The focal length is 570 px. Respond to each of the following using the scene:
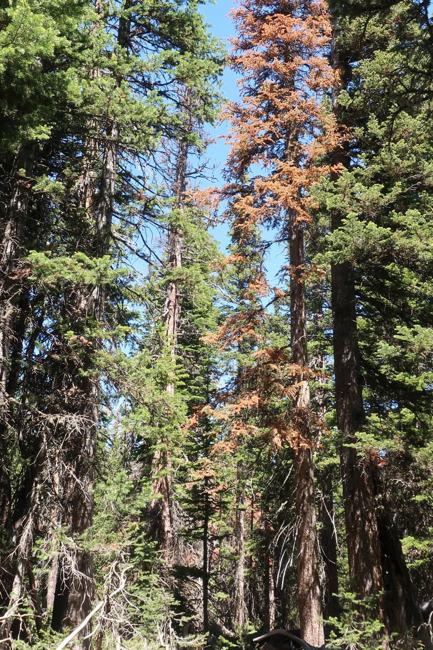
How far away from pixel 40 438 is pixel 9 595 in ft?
8.32

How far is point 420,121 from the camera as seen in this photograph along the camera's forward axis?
1066cm

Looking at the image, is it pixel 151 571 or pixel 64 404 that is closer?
pixel 64 404

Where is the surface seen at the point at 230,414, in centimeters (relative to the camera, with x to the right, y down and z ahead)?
(28, 173, 1152)

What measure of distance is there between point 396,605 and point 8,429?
7.59 metres

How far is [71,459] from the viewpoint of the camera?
10.4 m

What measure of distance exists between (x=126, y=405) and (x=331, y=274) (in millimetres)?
5710

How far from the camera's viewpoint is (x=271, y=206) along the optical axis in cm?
1217

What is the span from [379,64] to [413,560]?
1073 cm

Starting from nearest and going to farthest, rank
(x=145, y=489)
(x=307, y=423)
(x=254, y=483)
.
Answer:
(x=145, y=489) → (x=307, y=423) → (x=254, y=483)

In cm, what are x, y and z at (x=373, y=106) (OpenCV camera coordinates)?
(331, -460, 1151)

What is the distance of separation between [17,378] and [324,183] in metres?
7.18

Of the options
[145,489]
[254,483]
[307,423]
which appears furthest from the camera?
[254,483]

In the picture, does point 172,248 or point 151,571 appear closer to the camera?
point 151,571

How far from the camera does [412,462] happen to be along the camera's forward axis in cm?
979

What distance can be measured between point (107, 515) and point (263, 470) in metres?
6.61

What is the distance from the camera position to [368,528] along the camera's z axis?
11079mm

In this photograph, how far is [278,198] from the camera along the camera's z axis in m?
11.9

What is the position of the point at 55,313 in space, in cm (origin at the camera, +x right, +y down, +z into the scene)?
(-294, -23, 1050)

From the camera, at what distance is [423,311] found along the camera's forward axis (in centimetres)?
1112

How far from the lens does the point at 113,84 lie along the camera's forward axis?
9666 mm

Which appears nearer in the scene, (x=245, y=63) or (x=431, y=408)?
(x=431, y=408)

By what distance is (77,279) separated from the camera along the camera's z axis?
30.6 feet
